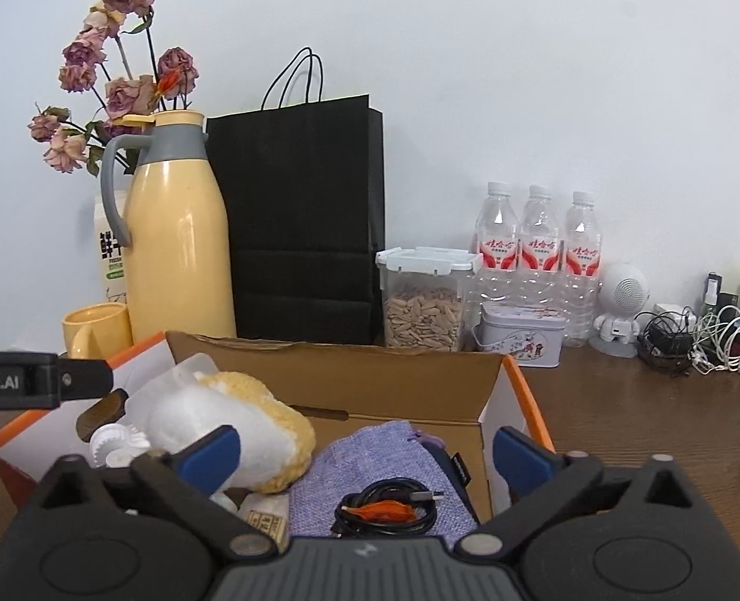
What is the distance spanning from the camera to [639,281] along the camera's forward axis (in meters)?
0.471

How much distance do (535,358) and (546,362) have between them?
1.5cm

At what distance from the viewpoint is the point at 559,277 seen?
19.99 inches

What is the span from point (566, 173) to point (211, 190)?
48.9cm

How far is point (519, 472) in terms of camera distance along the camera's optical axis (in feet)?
0.349

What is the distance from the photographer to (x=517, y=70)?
49.5 cm

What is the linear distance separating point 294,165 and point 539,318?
36.4 centimetres

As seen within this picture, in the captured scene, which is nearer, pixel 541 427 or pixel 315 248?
pixel 541 427

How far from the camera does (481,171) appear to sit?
0.545 m

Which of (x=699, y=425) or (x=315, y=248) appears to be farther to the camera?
(x=315, y=248)

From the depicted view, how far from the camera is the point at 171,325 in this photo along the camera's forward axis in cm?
40.9

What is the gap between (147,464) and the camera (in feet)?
0.244

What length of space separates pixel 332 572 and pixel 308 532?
0.166 m

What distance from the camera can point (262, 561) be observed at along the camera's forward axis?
0.049m

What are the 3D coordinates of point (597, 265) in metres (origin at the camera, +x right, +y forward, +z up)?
(0.319, 0.488, 0.055)

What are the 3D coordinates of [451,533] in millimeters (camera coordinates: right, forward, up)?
(40, 166, -113)

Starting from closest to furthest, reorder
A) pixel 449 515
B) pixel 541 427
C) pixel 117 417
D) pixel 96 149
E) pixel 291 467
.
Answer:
pixel 449 515
pixel 541 427
pixel 291 467
pixel 117 417
pixel 96 149
